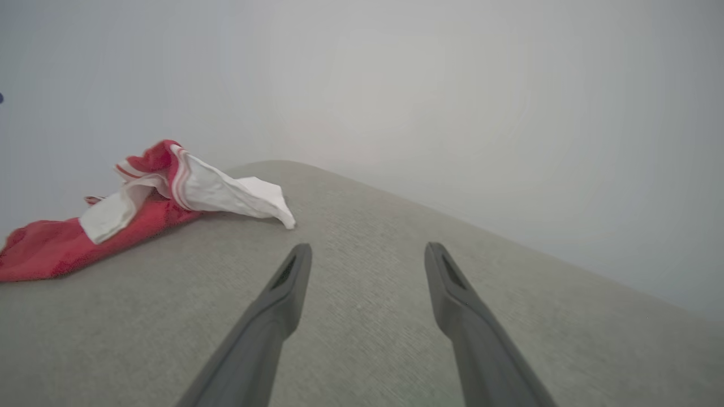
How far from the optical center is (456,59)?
391 mm

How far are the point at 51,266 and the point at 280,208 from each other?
22.6 cm

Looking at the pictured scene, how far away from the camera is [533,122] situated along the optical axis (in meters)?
0.36

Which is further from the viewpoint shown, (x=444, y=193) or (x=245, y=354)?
(x=444, y=193)

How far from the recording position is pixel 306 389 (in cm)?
16.4

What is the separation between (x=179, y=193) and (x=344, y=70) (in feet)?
1.24

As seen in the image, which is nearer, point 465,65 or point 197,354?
point 197,354

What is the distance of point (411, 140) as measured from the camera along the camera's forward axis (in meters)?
0.49

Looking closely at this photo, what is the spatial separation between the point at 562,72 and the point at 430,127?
18.8 centimetres

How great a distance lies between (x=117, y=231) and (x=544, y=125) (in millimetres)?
508

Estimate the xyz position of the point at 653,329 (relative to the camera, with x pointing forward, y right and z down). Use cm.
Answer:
(20.3, 22.6, 9.8)

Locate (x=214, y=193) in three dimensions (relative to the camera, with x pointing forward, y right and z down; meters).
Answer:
(0.299, -0.158, -0.010)

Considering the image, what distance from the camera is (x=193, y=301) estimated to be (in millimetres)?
222

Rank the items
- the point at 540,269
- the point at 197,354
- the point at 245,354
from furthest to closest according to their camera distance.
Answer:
the point at 540,269, the point at 197,354, the point at 245,354

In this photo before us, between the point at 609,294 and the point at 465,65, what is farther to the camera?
the point at 465,65

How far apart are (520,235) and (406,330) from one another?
31.5 centimetres

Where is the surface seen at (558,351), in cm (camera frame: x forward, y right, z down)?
(18.5, 13.5, 10.2)

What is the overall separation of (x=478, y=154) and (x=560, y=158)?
10.6 cm

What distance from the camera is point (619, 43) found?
27.8cm

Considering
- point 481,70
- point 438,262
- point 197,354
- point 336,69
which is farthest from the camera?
point 336,69

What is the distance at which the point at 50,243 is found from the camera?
0.28 metres

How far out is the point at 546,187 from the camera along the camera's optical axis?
0.38m

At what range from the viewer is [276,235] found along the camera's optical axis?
0.969ft
